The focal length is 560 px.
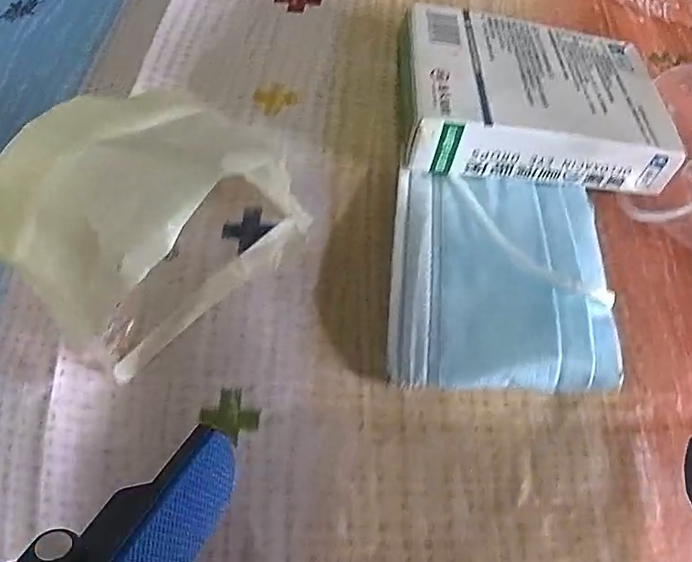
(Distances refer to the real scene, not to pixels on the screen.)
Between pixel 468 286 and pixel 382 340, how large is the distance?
0.03 metres

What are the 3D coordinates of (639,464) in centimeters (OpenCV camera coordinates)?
(8.6, 5.6, 14.5)

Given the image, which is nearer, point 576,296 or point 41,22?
point 576,296

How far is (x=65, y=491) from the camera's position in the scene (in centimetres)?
13.0

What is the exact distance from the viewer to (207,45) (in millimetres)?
205

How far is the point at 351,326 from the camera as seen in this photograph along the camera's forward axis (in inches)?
6.23

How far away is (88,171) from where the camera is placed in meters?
0.11

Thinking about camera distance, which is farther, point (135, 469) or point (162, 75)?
point (162, 75)

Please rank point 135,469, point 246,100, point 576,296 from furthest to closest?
point 246,100 > point 576,296 > point 135,469

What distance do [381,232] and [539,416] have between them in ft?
0.24

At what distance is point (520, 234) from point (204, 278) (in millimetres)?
97

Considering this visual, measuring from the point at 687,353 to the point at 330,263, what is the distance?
0.408 ft

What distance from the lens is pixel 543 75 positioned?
18.2cm

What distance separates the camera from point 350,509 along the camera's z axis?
134mm

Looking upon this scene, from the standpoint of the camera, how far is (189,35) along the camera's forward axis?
207mm

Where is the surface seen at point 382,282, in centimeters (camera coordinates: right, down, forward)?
(1.1, 0.0, 16.6)

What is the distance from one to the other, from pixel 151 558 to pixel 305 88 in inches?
6.54

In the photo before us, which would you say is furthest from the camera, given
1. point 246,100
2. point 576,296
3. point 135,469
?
point 246,100

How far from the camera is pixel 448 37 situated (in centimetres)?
18.6

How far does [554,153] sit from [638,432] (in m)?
0.10

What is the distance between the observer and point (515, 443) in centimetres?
14.6

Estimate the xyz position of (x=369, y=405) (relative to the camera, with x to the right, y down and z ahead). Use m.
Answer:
(0.006, 0.033, 0.148)

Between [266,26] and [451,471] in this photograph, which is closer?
[451,471]
